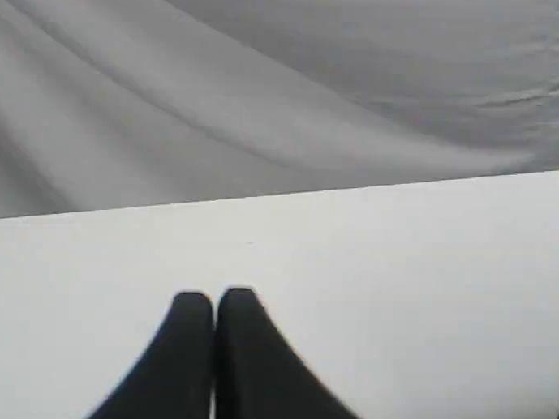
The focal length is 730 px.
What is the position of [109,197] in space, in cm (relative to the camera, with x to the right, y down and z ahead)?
(-21.9, -1.5, 92.4)

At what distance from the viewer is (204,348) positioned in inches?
3.75

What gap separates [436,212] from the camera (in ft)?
2.144

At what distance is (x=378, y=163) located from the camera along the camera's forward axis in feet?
3.255

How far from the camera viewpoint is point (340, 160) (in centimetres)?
97.6

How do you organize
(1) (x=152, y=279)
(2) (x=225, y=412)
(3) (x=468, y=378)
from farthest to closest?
1. (1) (x=152, y=279)
2. (3) (x=468, y=378)
3. (2) (x=225, y=412)

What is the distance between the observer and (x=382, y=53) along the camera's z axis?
3.120 ft

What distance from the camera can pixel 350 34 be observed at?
92.8 centimetres

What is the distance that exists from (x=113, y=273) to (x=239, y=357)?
0.512 metres

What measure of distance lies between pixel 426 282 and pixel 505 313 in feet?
0.197

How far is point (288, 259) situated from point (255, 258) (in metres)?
0.027

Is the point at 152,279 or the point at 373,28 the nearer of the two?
the point at 152,279

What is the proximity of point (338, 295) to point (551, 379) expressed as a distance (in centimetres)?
14.9

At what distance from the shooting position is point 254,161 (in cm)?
93.8

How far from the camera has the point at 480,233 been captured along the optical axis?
2.017 feet

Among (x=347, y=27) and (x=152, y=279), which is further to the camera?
(x=347, y=27)

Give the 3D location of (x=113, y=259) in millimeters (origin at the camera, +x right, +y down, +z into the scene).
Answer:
(-140, 43, 608)

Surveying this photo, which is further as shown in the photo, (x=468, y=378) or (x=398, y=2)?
(x=398, y=2)

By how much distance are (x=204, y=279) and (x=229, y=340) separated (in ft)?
1.569

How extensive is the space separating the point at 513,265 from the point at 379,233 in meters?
0.108

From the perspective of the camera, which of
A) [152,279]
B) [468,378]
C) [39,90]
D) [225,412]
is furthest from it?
[39,90]

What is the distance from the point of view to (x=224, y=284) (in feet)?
1.845

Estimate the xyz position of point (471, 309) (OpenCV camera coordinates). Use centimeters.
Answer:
(12.9, 6.7, 51.7)
